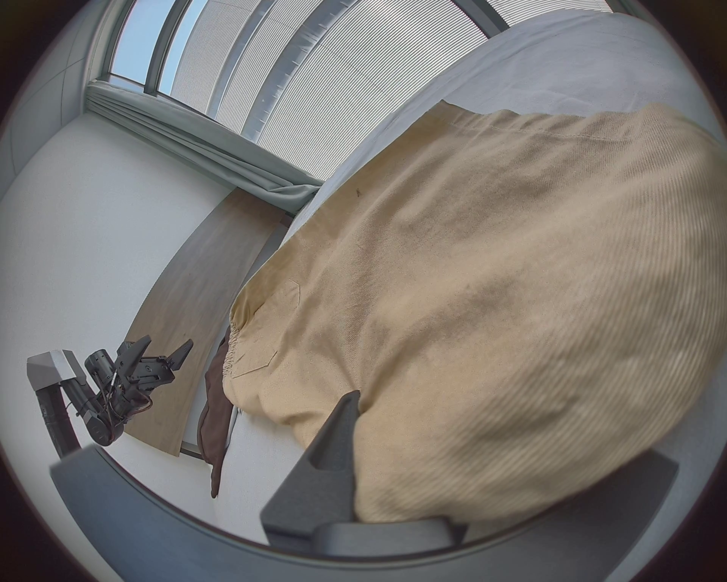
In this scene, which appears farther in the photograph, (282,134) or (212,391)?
(282,134)

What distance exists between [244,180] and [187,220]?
1.352 ft

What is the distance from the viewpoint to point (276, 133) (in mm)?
891

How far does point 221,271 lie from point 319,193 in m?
0.652

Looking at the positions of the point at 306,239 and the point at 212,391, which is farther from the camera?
the point at 212,391

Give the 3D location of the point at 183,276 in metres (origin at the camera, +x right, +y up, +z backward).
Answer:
(-0.873, 0.076, -0.747)

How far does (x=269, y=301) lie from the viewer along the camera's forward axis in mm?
286

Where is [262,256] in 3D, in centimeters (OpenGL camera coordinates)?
(-58.6, 20.4, -106.5)

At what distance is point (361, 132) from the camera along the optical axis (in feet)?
2.952

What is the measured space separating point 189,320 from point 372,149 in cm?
98.7

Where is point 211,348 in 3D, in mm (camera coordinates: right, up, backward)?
(-677, -255, -726)

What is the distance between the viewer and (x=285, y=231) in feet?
4.050

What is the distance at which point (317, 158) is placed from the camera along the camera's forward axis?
102.6cm

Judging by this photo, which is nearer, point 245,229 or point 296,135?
point 296,135

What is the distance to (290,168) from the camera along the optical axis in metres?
1.009

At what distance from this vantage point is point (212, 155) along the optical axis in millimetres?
841

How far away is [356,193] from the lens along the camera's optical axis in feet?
0.653

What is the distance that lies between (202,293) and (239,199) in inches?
26.57

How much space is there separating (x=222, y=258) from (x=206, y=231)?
7.61 inches

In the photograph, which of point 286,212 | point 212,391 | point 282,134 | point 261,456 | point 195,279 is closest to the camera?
point 261,456

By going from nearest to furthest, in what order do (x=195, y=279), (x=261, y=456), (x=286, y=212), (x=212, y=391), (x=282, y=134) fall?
1. (x=261, y=456)
2. (x=212, y=391)
3. (x=195, y=279)
4. (x=282, y=134)
5. (x=286, y=212)

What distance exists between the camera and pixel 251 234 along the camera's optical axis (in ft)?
3.514

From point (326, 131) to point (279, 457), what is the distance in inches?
50.85
